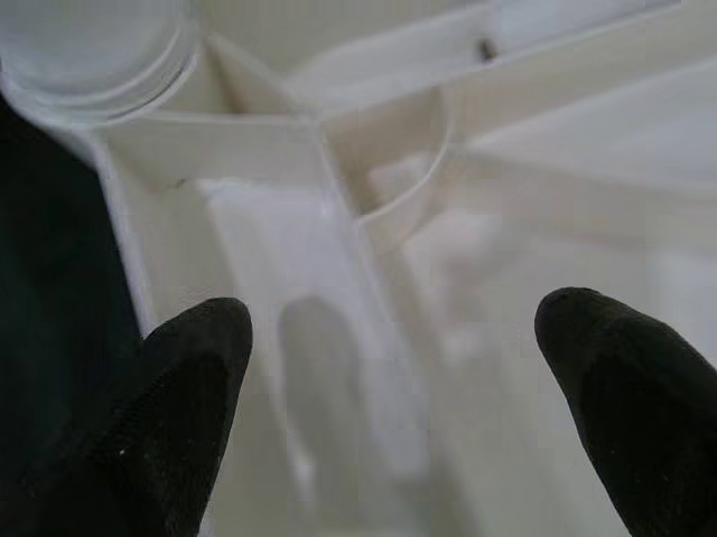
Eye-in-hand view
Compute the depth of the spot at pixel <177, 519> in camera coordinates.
6.8cm.
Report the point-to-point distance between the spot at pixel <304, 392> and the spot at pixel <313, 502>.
3.2cm.
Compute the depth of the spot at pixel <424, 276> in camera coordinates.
17.6cm.
